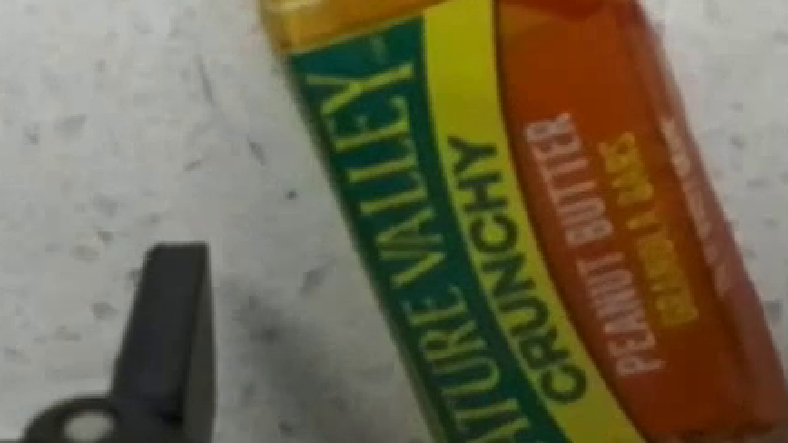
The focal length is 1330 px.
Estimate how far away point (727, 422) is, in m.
0.155
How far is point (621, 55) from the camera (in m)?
0.140
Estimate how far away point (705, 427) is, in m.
0.155
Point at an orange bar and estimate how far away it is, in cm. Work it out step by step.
Location: (507, 157)
Endpoints: (344, 214), (680, 97)
Span in the image = √((680 − 344)² + (214 − 97)²) = 356 px
Actual span ≈ 3.9 cm
Distance = focal length × actual span ÷ span in the image = 1330 × 3.9 ÷ 356 = 14.6 cm
